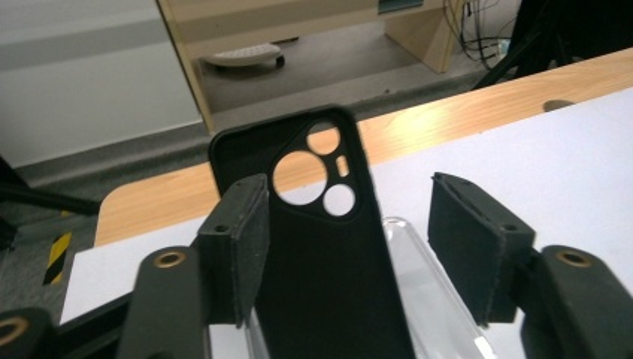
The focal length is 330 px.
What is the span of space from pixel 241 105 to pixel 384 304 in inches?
58.60

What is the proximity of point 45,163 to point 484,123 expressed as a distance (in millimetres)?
1511

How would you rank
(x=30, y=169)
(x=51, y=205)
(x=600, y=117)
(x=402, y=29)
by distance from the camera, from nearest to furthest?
(x=600, y=117) < (x=51, y=205) < (x=30, y=169) < (x=402, y=29)

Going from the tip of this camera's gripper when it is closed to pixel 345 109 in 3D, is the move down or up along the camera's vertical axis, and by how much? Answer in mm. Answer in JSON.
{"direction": "up", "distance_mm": 44}

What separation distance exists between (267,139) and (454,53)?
67.66 inches

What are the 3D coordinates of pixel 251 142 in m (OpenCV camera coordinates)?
(-0.034, -0.019, 0.167)

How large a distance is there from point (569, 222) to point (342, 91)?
1.394 meters

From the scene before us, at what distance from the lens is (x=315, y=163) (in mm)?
349

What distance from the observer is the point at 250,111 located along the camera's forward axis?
1517 millimetres

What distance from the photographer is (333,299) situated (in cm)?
18.1

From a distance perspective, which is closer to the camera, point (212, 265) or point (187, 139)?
point (212, 265)

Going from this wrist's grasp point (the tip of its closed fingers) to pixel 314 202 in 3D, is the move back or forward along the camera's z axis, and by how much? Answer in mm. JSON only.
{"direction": "forward", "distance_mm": 63}

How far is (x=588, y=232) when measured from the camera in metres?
0.258

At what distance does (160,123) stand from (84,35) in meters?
0.383

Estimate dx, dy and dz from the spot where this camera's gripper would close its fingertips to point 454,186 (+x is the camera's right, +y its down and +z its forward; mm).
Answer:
(30, -5, -21)

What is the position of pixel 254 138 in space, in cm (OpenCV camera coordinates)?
(-3.2, -2.1, 16.7)

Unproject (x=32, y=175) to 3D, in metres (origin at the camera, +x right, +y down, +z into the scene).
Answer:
(-1.107, -0.013, 1.247)

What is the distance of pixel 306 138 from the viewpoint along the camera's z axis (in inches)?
6.92

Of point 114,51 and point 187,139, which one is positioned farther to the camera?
point 187,139

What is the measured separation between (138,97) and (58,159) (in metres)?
0.408

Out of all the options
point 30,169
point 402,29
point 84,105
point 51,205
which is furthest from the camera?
point 402,29

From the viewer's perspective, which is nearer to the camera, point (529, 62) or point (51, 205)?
point (51, 205)

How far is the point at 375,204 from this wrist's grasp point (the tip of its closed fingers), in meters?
0.068

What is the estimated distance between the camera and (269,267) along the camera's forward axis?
173mm

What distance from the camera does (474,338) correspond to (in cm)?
14.4

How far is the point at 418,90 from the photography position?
1551 millimetres

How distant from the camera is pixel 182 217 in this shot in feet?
1.049
